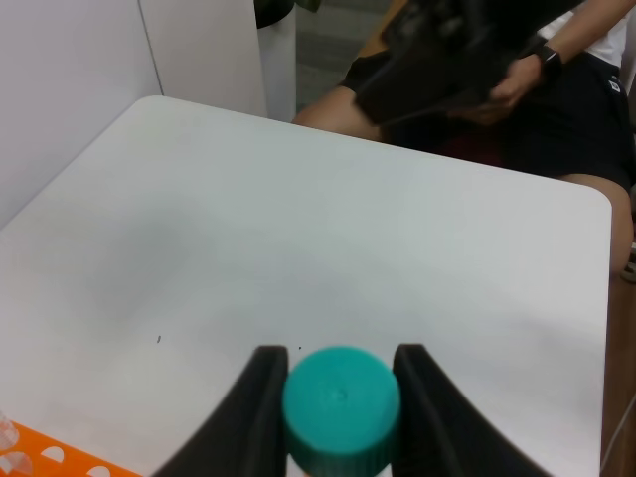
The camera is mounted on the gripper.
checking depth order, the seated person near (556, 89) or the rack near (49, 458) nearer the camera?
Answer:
The rack.
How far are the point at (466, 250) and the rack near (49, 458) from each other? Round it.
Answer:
Approx. 16 in.
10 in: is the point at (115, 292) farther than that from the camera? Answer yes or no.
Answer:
Yes.
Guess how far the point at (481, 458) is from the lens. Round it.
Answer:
Approx. 3 in.
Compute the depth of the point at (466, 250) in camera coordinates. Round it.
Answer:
Approx. 23 in.
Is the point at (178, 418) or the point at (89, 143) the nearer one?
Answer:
The point at (178, 418).
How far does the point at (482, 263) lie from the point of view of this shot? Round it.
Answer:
Approx. 23 in.
